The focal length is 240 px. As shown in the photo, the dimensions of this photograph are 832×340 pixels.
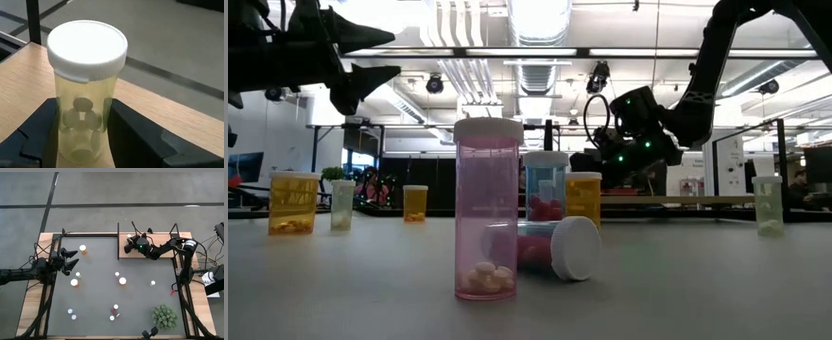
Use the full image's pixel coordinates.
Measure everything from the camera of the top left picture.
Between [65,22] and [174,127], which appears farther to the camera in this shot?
[65,22]

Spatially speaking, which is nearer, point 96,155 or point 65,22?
point 96,155

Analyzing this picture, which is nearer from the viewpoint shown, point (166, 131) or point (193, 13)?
point (166, 131)

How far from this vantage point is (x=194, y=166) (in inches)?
2.01

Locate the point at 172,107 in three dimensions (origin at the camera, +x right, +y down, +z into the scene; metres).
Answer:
(0.032, 0.012, 0.140)

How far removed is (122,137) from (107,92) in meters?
0.016

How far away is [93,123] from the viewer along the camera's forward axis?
9.4cm

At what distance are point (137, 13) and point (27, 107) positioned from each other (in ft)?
6.638

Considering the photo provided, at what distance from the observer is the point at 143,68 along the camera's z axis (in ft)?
5.052

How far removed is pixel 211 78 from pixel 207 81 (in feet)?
0.157

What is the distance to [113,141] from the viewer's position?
0.096 meters

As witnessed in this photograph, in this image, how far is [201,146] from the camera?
4.90 inches

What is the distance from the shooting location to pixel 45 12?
1893 millimetres

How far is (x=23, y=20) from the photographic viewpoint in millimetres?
1781

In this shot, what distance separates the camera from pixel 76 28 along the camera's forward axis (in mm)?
84

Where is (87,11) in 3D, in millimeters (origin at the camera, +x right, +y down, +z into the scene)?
(-206, -604, 1981)

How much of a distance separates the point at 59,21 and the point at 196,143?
1.837 meters
